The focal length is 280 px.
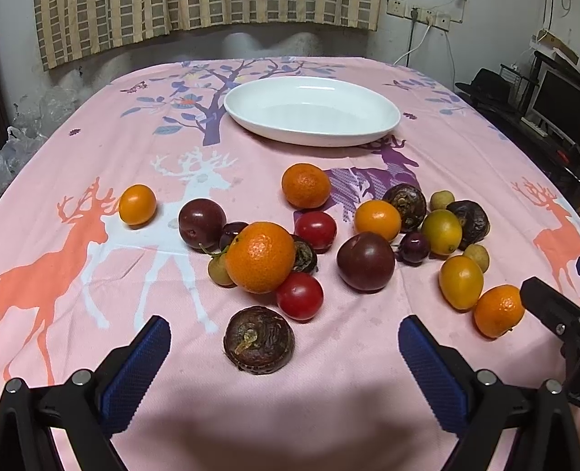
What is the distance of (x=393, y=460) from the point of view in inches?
4.48

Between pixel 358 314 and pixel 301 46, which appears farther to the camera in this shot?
pixel 301 46

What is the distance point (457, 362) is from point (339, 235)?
0.551 ft

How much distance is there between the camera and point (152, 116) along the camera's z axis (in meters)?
0.389

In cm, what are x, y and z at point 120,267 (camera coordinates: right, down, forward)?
(-13.9, 2.6, 19.9)

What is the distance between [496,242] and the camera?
233 millimetres

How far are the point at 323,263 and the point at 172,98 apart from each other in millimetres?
433

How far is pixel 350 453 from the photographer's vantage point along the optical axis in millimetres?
119

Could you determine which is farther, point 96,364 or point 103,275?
point 103,275

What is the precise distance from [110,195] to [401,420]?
12.91 inches

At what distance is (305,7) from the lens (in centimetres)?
82.0

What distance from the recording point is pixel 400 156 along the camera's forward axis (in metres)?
0.336

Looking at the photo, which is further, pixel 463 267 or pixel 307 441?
pixel 463 267

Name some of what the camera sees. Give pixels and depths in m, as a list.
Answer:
- empty white oval plate (310,113): 0.399 m
- brown wrinkled fruit (259,340): 0.149 m
- pink deer tablecloth (61,197): 0.250 m

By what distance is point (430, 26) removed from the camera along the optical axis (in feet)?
2.938

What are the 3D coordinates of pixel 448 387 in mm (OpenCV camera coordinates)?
(48, 45, 65)

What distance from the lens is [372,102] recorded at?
0.412 m

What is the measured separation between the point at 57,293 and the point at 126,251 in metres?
0.076
